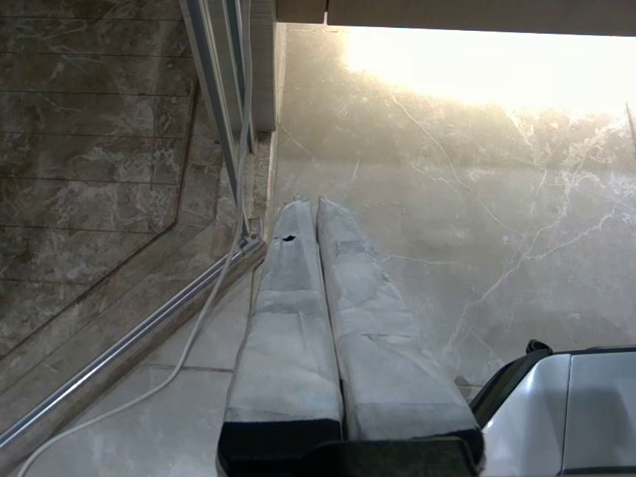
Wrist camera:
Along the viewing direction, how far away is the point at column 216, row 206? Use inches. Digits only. 23.5
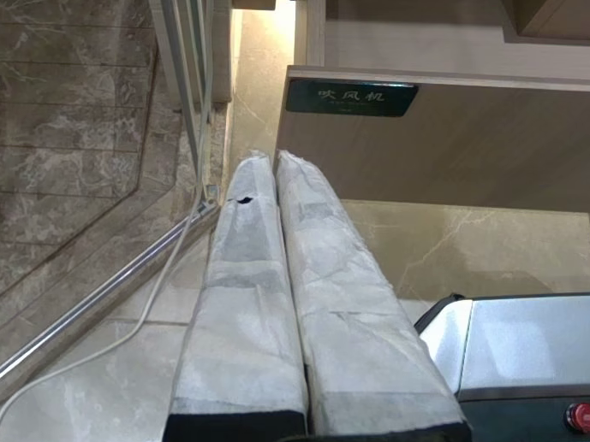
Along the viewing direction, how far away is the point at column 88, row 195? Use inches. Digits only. 27.9
